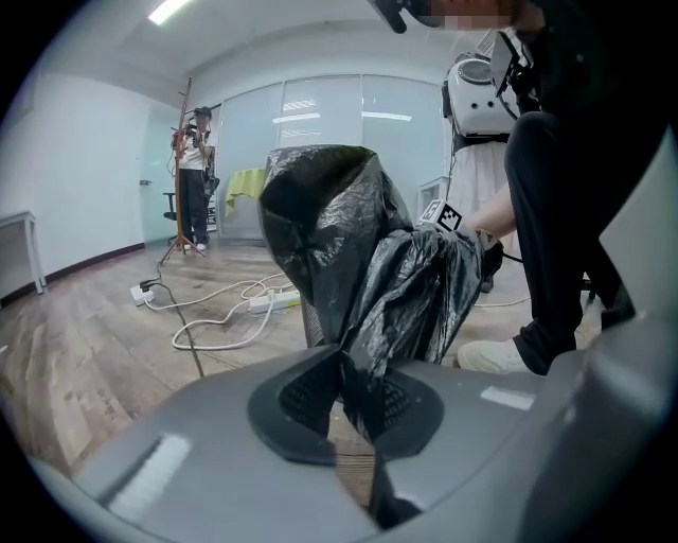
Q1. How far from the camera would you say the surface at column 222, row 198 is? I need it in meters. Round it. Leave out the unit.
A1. 2.12

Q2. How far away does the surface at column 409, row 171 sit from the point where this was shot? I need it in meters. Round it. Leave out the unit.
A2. 1.73

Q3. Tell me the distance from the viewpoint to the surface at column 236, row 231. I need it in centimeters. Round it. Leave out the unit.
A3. 224

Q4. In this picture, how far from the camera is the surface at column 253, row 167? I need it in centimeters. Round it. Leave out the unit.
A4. 193

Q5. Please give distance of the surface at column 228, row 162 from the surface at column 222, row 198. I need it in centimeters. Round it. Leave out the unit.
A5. 58

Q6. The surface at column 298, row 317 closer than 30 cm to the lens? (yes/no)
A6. No

